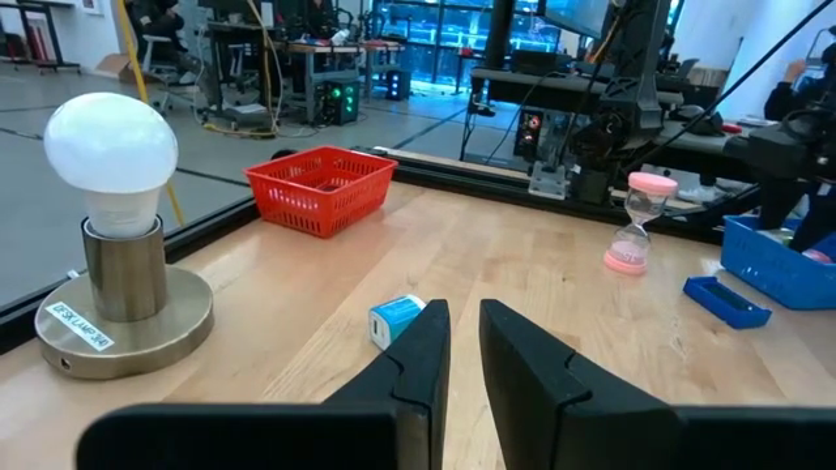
(1) What is the position of the toppled hourglass relative to the gripper's fingertip point, as x, y, z in centimeters with camera axes x right, y down, z forward?
Solution: 21.0, -6.9, 29.4
(2) Tell me the x, y, z offset in centimeters from the gripper's fingertips to the bulb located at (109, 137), along camera axes x right, y down, z forward.
Solution: -16.5, -6.9, 9.8
